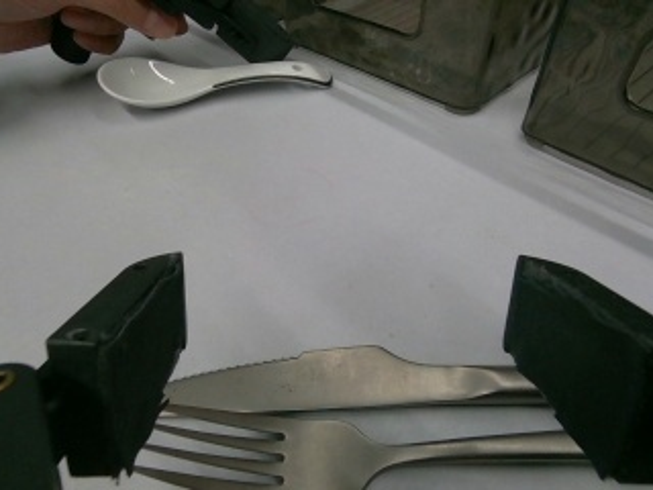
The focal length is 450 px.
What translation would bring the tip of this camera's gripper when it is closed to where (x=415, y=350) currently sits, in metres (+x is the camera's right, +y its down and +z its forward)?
(0.026, 0.027, 0.033)

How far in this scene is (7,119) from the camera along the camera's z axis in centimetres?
27.0

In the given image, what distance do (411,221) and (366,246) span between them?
0.90 inches

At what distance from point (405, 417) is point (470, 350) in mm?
31

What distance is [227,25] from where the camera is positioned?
0.249 m

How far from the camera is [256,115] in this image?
0.812 ft

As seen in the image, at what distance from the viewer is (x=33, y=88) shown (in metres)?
0.295

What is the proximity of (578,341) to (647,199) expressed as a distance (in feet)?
0.464

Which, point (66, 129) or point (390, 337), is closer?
point (390, 337)

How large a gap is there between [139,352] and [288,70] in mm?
221

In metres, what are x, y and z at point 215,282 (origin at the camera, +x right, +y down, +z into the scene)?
(-0.043, 0.015, 0.169)

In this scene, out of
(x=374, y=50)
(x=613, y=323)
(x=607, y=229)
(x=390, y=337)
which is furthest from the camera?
(x=374, y=50)

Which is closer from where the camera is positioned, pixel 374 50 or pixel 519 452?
pixel 519 452

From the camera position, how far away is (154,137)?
24.1 cm

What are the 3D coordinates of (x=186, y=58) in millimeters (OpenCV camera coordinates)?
(-98, -131, 305)

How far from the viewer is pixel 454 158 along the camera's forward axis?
209mm

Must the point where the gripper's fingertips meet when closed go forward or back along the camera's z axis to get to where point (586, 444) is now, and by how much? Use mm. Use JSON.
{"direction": "back", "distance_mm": 37}

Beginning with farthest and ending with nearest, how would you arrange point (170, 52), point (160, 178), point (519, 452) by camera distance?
1. point (170, 52)
2. point (160, 178)
3. point (519, 452)

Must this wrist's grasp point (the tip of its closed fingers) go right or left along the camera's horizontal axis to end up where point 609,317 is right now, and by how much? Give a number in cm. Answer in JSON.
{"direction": "right", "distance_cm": 4.2}

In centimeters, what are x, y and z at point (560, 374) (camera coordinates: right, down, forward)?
(4.2, 2.4, 8.3)

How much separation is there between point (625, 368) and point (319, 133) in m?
0.186

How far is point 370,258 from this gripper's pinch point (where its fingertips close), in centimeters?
6.1

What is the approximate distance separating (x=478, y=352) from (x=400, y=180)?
0.087m

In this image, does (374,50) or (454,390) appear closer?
(454,390)

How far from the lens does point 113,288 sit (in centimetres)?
7.6

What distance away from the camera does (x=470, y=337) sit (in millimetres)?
147

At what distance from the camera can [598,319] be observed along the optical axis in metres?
0.073
